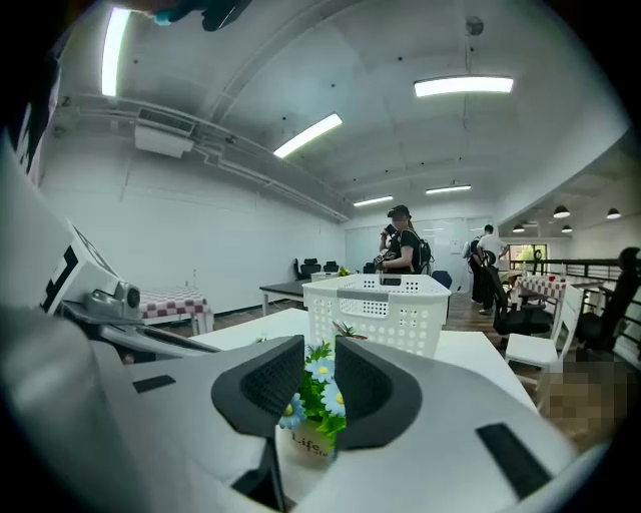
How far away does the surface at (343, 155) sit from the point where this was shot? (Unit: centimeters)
342.1 centimeters

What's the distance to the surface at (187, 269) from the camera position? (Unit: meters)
2.130 meters

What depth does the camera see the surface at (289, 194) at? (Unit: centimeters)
358.0 centimeters

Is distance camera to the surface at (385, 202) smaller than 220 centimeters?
nope

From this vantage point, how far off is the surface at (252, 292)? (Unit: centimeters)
314.8 centimeters

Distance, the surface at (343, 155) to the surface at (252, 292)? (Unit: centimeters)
399.0 centimeters

